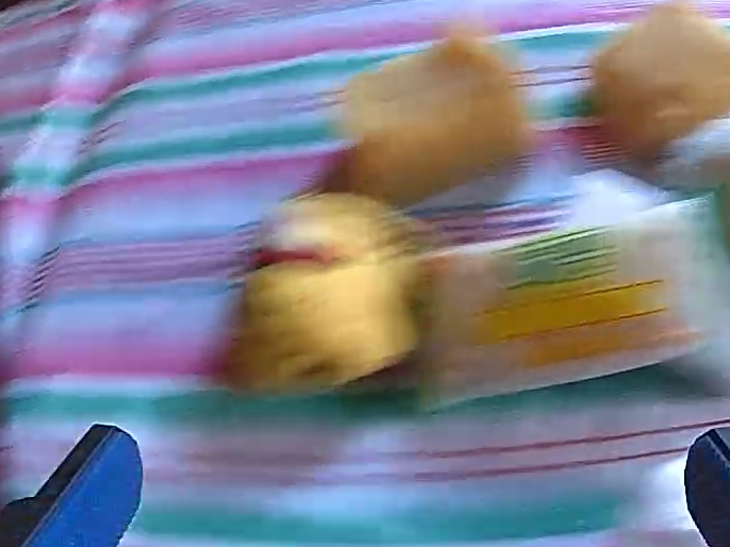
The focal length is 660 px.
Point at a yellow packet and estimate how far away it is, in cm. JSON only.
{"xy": [618, 297], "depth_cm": 19.6}
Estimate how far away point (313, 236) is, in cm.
21.5
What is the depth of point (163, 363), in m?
0.24
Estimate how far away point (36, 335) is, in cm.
25.9
